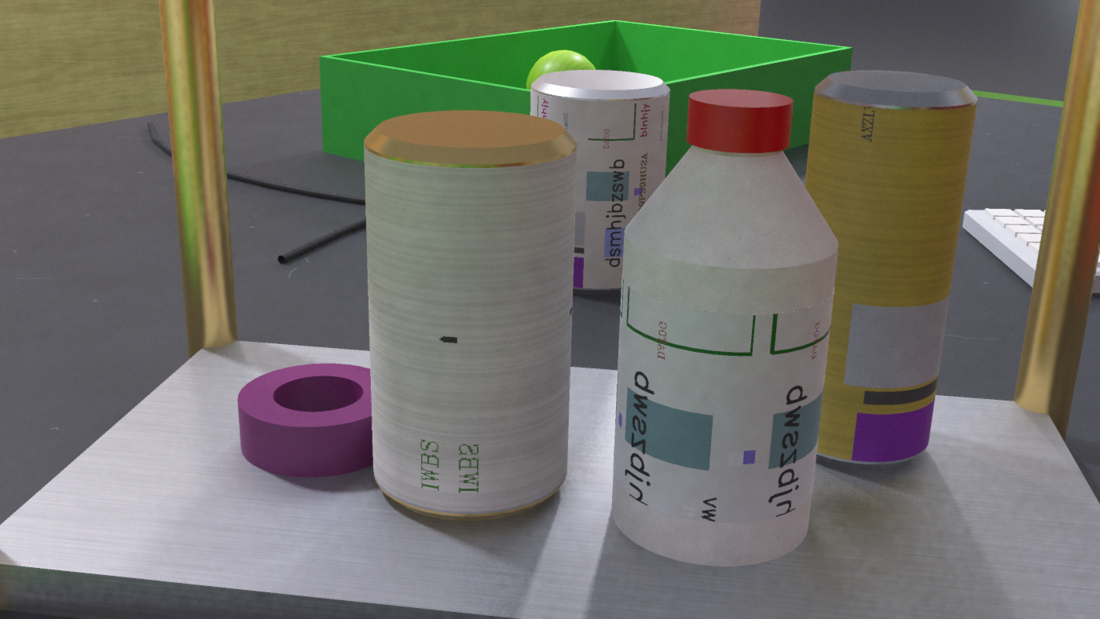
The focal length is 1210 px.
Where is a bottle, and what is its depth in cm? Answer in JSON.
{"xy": [723, 343], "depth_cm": 34.5}
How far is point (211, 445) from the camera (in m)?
0.438
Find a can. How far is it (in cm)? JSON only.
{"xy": [887, 252], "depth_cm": 40.0}
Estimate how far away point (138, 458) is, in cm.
42.7
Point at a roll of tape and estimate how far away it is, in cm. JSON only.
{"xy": [308, 433], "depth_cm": 41.1}
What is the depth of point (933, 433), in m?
0.461
